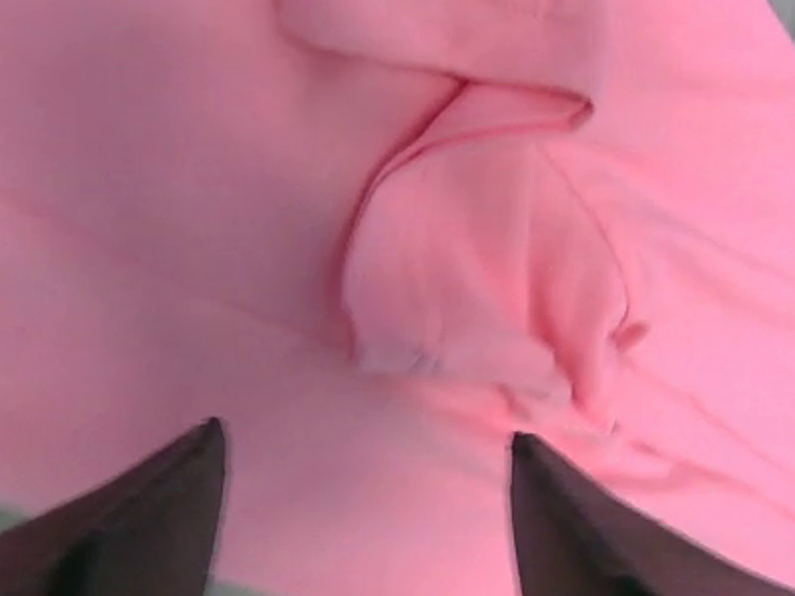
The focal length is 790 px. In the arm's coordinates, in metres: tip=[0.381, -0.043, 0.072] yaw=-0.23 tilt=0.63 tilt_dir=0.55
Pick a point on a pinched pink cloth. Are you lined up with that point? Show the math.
Pinched pink cloth: at (392, 167)
Spot straight below the gripper: (276, 342)
Gap right in the picture: about 0.030 m
Gap up in the picture: about 0.040 m
Picture right, in the arm's axes = (cos(yaw), sin(yaw)) = (cos(-0.23), sin(-0.23)) = (0.974, -0.228)
Picture up, in the arm's axes = (-sin(yaw), cos(yaw)) = (0.228, 0.974)
Move = gap right * picture right + gap up * picture up = 0.030 * (0.974, -0.228) + 0.040 * (0.228, 0.974) = (0.038, 0.032) m
Goal = tip + move = (0.381, -0.043) + (0.038, 0.032) = (0.419, -0.011) m
Length of the move = sqrt(0.038^2 + 0.032^2) = 0.050 m
Lined up (within 0.02 m)? 0.050 >= 0.02, so no
